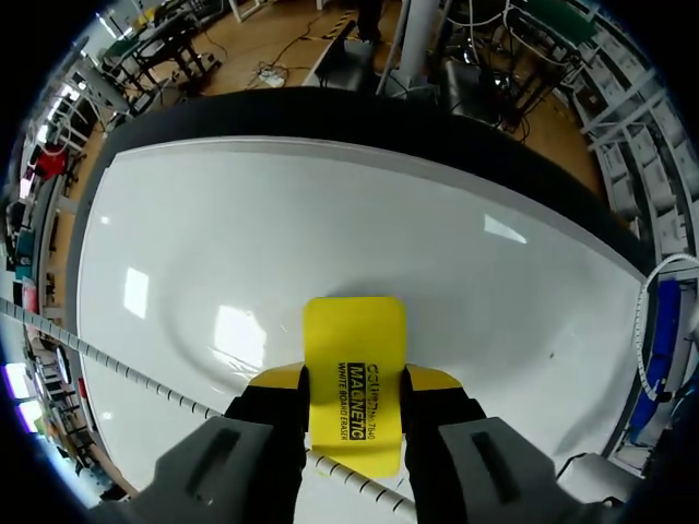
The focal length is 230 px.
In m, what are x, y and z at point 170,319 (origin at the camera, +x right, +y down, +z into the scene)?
(-0.143, 0.040, 0.133)

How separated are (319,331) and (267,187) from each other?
0.345ft

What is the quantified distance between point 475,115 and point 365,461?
999 mm

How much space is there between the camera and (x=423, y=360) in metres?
0.130

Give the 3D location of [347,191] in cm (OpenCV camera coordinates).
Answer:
(-0.5, -4.8, 14.2)

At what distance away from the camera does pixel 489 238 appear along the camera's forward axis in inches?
5.41

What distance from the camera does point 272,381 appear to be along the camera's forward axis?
79mm

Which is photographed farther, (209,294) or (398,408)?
(209,294)

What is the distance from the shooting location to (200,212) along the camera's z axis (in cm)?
14.2

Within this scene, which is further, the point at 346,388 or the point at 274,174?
the point at 274,174

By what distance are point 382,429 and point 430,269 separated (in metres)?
0.095

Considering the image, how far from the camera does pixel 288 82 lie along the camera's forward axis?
1024 mm

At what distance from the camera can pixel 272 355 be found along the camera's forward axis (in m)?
0.131

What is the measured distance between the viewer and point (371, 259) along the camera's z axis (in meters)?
0.137

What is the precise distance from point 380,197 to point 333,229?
3.7 cm

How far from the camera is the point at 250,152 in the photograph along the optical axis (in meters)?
0.147

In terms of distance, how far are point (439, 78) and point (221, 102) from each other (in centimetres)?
97.9

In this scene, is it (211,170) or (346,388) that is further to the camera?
(211,170)

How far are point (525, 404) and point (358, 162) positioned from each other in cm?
22.8

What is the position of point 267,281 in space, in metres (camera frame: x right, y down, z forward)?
(-0.055, 0.009, 0.136)

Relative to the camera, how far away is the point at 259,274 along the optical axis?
136 mm
